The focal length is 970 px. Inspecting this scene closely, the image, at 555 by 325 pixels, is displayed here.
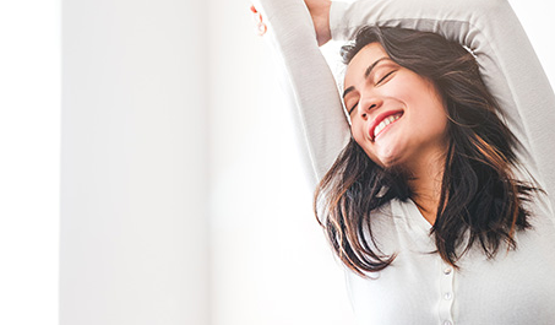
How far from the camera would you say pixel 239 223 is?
10.2 feet

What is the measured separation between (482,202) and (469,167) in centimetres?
5

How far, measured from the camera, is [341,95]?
1.25 metres

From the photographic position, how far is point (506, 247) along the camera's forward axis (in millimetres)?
1065

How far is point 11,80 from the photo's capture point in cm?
290

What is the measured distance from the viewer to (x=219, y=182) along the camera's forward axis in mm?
3208

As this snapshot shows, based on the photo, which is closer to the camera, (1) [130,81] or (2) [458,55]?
(2) [458,55]

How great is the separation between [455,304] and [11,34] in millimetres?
2172

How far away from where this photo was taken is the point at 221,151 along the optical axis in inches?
127

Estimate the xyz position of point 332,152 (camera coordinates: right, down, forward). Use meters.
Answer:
(0.07, -0.01, 1.24)

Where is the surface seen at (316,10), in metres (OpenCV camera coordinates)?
(0.05, -0.20, 1.28)

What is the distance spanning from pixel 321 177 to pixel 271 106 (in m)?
1.83

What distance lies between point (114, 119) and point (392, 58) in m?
1.94

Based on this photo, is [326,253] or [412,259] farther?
[326,253]

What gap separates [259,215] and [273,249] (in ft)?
0.43

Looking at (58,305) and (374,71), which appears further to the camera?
(58,305)

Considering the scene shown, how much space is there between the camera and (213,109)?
328cm

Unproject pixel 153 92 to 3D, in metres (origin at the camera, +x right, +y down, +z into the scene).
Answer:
(-0.40, -0.23, 3.17)

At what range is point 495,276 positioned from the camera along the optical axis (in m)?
1.05

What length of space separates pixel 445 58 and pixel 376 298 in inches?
11.8

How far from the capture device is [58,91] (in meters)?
2.92
